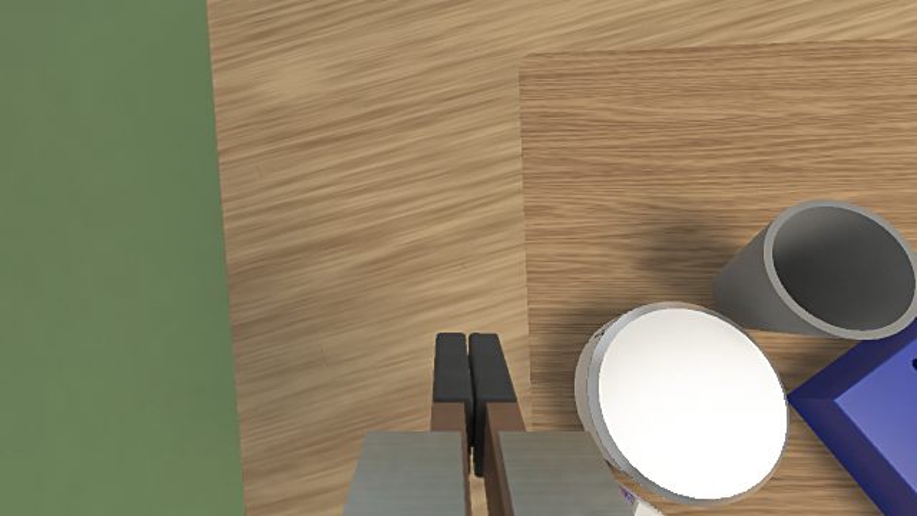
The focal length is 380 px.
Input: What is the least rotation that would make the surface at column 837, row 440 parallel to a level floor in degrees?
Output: 90
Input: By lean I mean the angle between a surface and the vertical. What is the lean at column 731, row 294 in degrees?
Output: 11
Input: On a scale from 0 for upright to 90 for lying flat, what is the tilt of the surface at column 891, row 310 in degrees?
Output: 9
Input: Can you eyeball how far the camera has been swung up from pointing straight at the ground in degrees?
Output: 18
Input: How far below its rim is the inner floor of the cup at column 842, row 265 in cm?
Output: 5.6
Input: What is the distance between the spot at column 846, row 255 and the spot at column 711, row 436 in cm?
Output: 10.5
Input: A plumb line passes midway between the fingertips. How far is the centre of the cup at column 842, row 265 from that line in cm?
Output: 15.5
